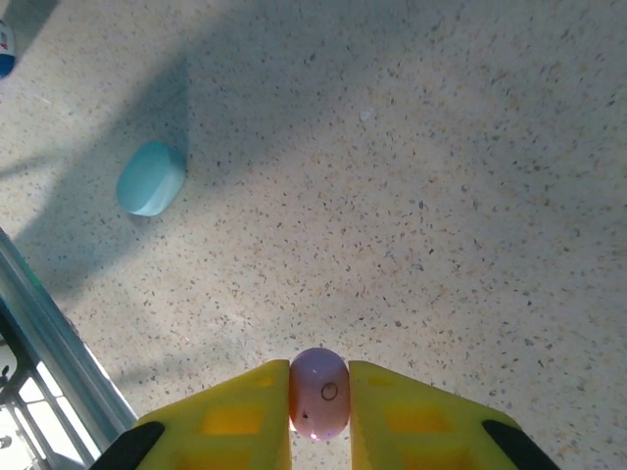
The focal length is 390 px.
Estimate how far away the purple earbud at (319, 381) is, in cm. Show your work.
Actual size ≈ 2.1 cm
Edges: (319, 348), (319, 439)
Size in pixels = 439 − 348 = 91 px
Distance = focal length × actual size / size in pixels = 390 × 2.1 / 91 = 9.0 cm
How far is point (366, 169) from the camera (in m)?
0.25
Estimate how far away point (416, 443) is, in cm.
5.8
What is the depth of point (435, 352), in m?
0.22
